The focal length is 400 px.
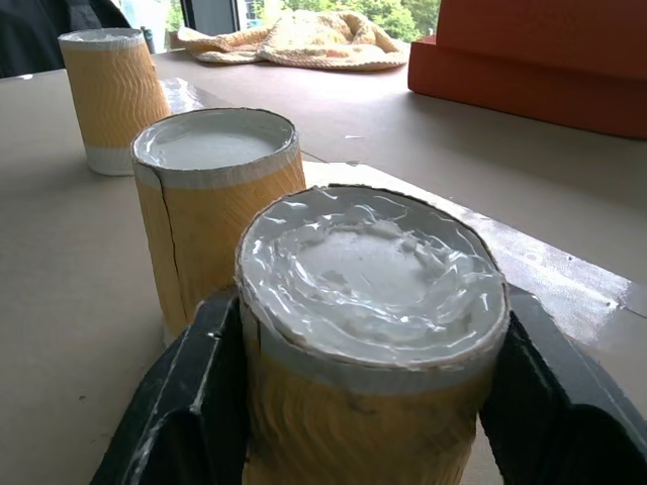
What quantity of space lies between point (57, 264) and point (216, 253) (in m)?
0.130

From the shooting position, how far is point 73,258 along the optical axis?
20.1 cm

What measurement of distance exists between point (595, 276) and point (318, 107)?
273 mm

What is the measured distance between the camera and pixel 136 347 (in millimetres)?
153

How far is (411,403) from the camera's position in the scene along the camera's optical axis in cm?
6.1

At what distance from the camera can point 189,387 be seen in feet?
0.198

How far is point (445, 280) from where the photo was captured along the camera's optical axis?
74 mm

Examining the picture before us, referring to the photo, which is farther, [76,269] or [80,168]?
[80,168]

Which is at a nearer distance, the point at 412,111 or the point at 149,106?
the point at 149,106

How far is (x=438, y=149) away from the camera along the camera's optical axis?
29.3 cm

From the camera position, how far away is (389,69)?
491 mm

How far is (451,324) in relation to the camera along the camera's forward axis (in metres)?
0.066

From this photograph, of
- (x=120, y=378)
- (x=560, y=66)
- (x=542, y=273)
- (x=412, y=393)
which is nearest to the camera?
(x=412, y=393)

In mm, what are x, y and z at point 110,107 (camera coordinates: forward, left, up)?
(253, 132, 86)

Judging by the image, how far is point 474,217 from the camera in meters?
0.216

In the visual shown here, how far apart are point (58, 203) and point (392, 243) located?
0.797 ft

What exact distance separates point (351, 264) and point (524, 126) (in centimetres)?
31.7

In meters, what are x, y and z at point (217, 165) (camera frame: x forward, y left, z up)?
(0.108, 0.027, 0.021)

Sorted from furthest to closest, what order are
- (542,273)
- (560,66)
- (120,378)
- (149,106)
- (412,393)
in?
(560,66) → (149,106) → (542,273) → (120,378) → (412,393)

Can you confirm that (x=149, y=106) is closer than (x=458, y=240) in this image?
No

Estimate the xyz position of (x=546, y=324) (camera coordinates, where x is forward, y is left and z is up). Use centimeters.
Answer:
(7.0, -4.1, -1.5)

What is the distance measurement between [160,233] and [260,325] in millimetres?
67
